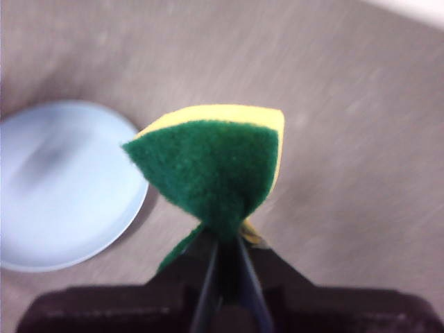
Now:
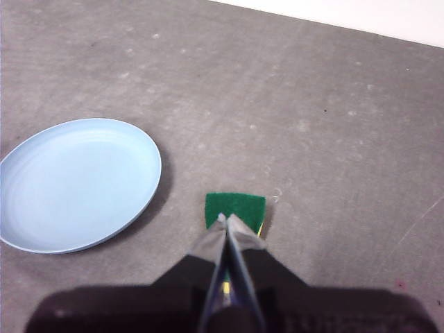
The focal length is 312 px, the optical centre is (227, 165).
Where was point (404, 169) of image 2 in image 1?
[398, 177]
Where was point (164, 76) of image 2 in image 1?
[150, 40]
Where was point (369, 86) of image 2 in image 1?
[377, 69]
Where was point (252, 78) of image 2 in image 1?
[251, 49]
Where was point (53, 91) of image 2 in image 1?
[21, 54]
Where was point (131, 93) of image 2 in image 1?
[112, 62]
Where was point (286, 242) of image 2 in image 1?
hidden
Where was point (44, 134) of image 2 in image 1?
[16, 121]
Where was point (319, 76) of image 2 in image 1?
[325, 52]
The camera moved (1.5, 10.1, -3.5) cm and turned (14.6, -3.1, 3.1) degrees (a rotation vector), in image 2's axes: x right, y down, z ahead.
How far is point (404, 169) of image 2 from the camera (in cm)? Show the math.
In image 1: (398, 177)
Lens distortion: small
Without the rotation = (398, 177) rotated by (-14.6, 3.1, -3.1) degrees = (431, 250)
Disparity in y = 250 - 169 = 81 px
Pixels from centre = 250 - 165 = 85 px
Depth = (focal length × move down - pixels from centre × move ahead) / disparity = (312 × 10.1 - 85 × (-3.5)) / 81 = (3151.2 - (-297.5)) / 81 = 3448.7 / 81 = 42.6 cm
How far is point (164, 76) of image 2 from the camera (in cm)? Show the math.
In image 1: (150, 40)
Lens distortion: small
Without the rotation = (150, 40) rotated by (-14.6, 3.1, -3.1) degrees = (168, 130)
Disparity in y = 130 - 76 = 54 px
Pixels from centre = 130 - 165 = -35 px
Depth = (focal length × move down - pixels from centre × move ahead) / disparity = (312 × 10.1 - (-35) × (-3.5)) / 54 = (3151.2 - 122.5) / 54 = 3028.7 / 54 = 56.1 cm
